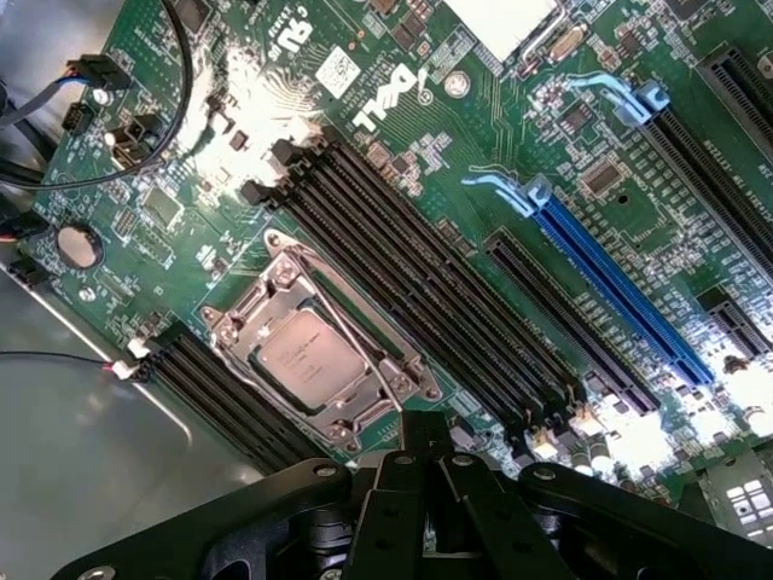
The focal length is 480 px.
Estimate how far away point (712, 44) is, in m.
0.136
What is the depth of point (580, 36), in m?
0.142
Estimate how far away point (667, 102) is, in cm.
13.2
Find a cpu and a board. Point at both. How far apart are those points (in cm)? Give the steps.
Cpu: pixel (315, 360), depth ≈ 21.2 cm
Board: pixel (216, 110), depth ≈ 18.2 cm
Offset in the image plane ≈ 10.6 cm
Depth offset = 21.2 - 18.2 = 3.0 cm
Straight-line distance = √(offset in the image plane² + depth offset²) = √(10.6² + 3.0²) = 11.0 cm
